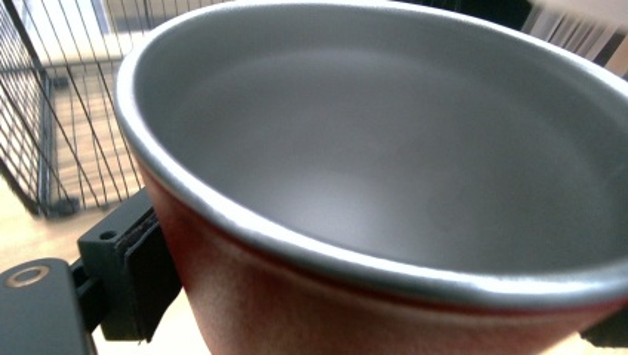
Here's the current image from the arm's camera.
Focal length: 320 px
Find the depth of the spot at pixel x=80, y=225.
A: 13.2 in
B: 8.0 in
B
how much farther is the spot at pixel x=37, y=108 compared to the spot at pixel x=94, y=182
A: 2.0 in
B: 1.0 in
A
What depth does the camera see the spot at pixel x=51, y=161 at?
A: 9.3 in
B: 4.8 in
A
